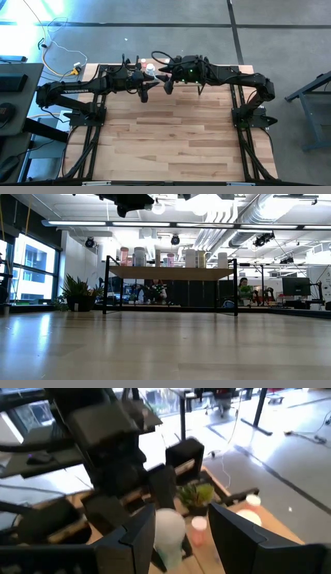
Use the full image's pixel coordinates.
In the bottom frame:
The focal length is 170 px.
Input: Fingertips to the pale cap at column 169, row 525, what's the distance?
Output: About 1.7 cm.
